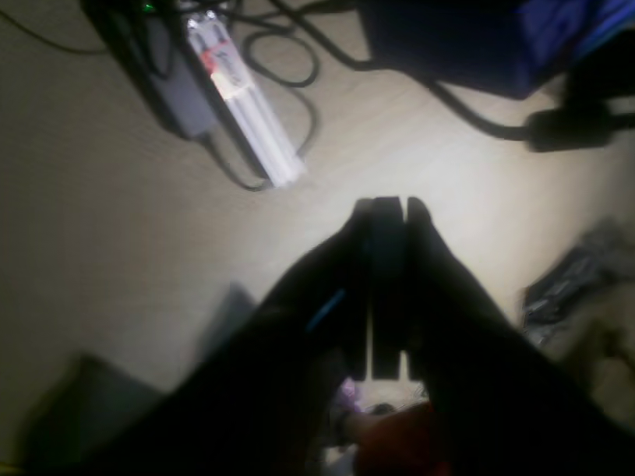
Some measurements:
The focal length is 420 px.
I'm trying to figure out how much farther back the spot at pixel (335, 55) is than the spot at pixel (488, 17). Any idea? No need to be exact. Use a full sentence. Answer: The depth of the spot at pixel (335, 55) exceeds that of the spot at pixel (488, 17) by 65 cm.
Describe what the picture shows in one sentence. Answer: A blurry, dim view past a dark gripper shows a pale surface with black cables, a clear tube-like item with a red and white label, a blue box-like object and some unclear items near the bottom.
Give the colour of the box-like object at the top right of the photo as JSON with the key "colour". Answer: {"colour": "blue"}
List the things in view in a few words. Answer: Dark gripper, black cables, clear labelled tube-like item, blue box-like object, crumpled dark item, reddish-orange object
